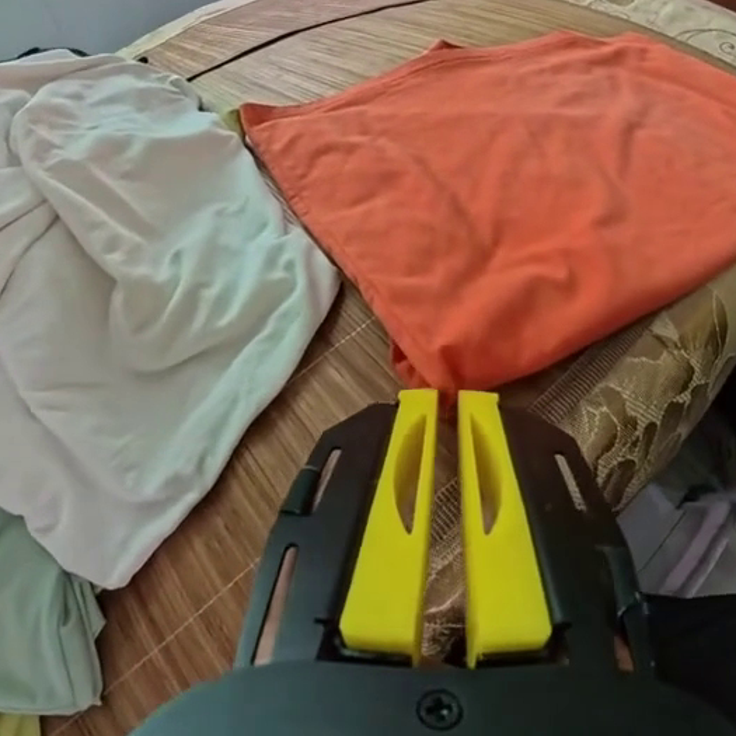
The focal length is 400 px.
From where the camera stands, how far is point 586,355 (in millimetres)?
194

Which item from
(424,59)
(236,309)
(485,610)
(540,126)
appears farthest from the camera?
(424,59)

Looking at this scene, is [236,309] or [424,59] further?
[424,59]

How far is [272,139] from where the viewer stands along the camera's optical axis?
1.056 ft

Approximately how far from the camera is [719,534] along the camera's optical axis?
42.1 centimetres

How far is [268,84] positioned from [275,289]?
406 mm

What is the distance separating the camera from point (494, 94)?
329 millimetres

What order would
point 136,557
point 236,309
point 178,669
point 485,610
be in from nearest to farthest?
point 485,610, point 178,669, point 136,557, point 236,309

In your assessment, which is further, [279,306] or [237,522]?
[279,306]

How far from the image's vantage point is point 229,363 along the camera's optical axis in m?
0.228

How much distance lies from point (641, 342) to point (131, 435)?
303 millimetres

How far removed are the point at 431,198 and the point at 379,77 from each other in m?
0.249

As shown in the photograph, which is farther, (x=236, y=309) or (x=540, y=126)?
(x=540, y=126)

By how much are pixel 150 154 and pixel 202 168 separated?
45 millimetres

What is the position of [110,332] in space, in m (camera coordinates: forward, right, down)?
(0.227, -0.165, -0.025)

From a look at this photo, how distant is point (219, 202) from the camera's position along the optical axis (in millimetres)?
288

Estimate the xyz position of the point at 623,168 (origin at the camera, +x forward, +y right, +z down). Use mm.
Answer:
(251, 195, -165)

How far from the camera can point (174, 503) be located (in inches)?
7.69

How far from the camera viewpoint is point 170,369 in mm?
234

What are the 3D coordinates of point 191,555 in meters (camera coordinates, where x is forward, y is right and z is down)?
(0.185, -0.097, 0.095)

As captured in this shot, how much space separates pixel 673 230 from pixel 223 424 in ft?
1.045

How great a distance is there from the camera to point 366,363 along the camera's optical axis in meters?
0.219

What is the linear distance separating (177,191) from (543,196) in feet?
0.879
